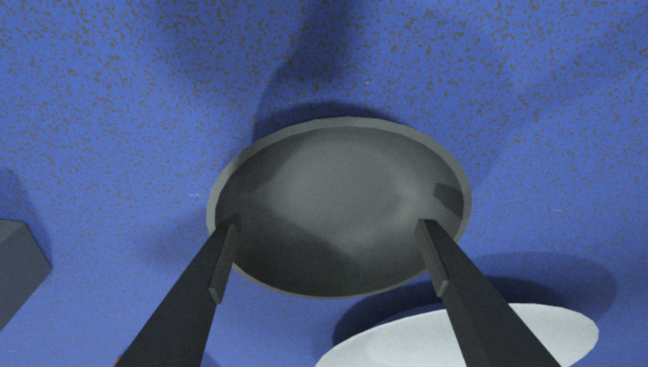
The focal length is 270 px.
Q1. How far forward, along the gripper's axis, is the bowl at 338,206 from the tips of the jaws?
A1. ~2.2 cm

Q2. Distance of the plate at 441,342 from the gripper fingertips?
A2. ~21.4 cm

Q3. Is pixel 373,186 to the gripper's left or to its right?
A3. right

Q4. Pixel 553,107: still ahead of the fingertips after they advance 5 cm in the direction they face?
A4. no

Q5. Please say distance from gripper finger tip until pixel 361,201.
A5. ~2.9 cm

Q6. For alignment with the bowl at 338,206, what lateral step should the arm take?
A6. 0.6 cm to the right

